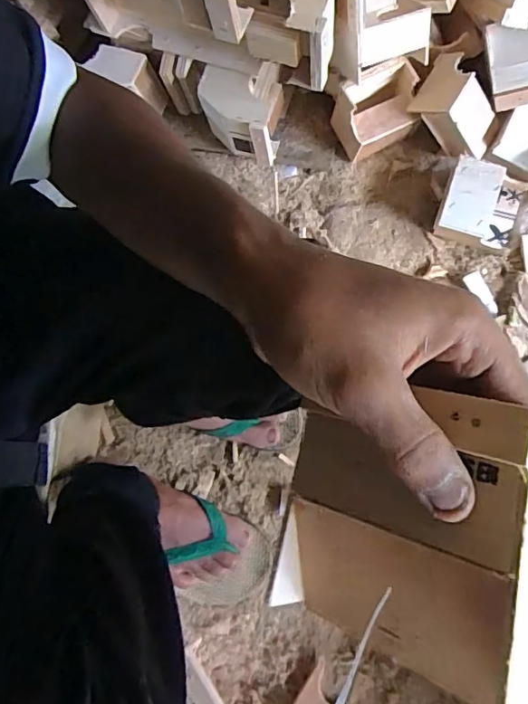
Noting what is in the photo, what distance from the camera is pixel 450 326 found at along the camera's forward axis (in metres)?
0.185

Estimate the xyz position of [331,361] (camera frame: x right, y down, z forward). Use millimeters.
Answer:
(24, 2, 177)

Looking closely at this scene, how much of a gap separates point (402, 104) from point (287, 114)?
16.7 cm

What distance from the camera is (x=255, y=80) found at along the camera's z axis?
2.028ft

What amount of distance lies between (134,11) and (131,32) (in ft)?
0.103

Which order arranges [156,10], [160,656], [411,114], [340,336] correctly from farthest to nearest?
1. [411,114]
2. [156,10]
3. [160,656]
4. [340,336]

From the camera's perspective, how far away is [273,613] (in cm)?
67.8

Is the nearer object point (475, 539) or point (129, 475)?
point (475, 539)

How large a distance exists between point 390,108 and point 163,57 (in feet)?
1.015

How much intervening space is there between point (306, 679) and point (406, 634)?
1.697 ft

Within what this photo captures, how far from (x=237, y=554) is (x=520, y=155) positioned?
63.0cm

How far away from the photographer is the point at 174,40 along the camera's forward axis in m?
0.613

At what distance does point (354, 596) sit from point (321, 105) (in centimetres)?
66.8

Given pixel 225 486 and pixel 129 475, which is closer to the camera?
pixel 129 475

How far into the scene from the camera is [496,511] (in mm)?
184

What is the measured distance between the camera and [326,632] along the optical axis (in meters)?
0.669

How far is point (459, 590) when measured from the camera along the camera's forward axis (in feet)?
0.628

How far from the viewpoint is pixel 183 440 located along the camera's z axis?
0.717 metres

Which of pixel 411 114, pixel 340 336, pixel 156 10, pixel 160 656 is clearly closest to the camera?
pixel 340 336

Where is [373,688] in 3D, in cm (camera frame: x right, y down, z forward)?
(13.2, 38.5, 66.5)

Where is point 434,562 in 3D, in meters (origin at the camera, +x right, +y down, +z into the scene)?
(0.063, 0.074, 0.197)

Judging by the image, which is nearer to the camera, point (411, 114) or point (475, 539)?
point (475, 539)

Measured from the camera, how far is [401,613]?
21.6 cm
